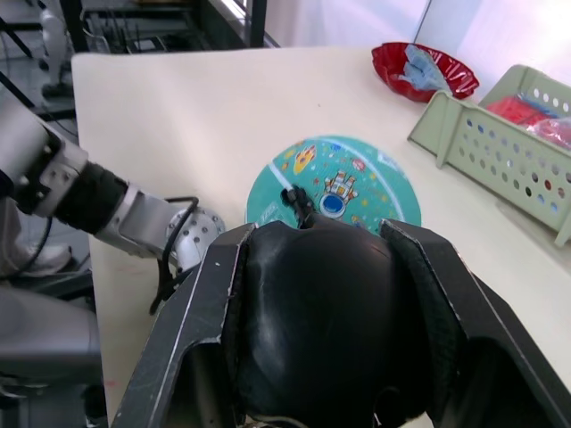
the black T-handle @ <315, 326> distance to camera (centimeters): 6.4
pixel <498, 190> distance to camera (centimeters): 52.1
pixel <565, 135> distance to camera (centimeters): 47.1
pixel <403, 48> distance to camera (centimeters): 79.5
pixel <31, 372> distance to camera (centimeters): 45.4
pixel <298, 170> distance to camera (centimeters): 30.8
